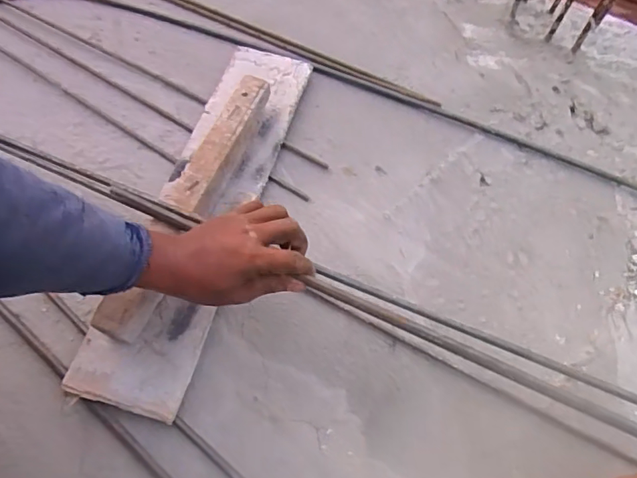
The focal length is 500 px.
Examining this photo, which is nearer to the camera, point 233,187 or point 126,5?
point 233,187

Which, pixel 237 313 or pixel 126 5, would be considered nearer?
pixel 237 313

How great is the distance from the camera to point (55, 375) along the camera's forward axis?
0.59m

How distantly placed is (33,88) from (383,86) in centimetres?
55.2

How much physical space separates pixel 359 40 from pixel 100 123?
44.0cm

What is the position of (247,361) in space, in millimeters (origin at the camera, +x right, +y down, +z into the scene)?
(-84, 145, 597)

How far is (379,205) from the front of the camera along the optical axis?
27.52 inches

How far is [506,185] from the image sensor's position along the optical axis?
71.7cm

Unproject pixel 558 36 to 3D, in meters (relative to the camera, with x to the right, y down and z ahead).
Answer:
(0.404, -0.341, 0.849)

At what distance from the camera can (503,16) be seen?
870mm

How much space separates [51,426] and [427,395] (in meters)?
0.43

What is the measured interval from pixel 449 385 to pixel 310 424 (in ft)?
0.55

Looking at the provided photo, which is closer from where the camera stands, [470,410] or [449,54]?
[470,410]

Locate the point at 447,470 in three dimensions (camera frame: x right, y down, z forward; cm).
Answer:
(13.9, 24.9, 54.1)

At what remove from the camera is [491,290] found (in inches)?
25.09

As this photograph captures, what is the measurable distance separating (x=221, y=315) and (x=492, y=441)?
13.48 inches

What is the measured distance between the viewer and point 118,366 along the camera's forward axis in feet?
1.88

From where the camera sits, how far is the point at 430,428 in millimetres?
564

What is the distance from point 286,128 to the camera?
74.8 cm

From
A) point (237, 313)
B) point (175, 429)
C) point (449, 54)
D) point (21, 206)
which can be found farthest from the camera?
point (449, 54)

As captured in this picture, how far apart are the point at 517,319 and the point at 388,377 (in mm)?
177

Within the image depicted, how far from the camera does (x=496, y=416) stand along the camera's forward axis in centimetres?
56.5

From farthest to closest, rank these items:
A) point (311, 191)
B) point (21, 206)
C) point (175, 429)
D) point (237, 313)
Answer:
point (311, 191) > point (237, 313) > point (175, 429) > point (21, 206)
